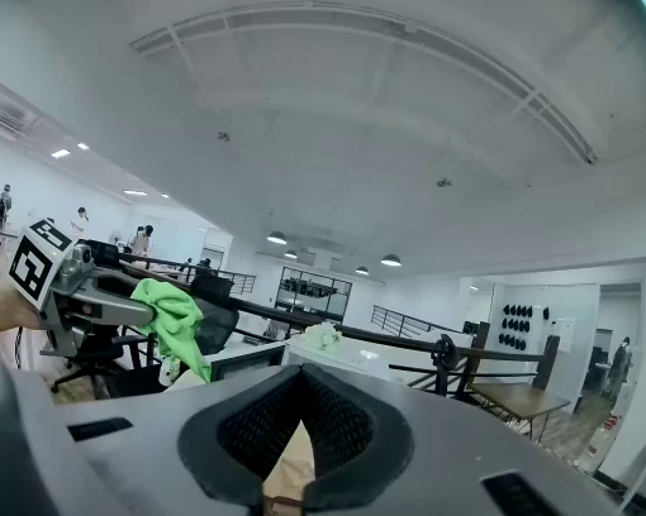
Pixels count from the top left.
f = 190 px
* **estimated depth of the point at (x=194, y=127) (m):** 2.19
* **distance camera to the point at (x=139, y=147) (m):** 1.92
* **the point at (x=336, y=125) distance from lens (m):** 2.56
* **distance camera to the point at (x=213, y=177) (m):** 3.38
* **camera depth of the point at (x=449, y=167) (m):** 2.70
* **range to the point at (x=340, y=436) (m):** 0.06
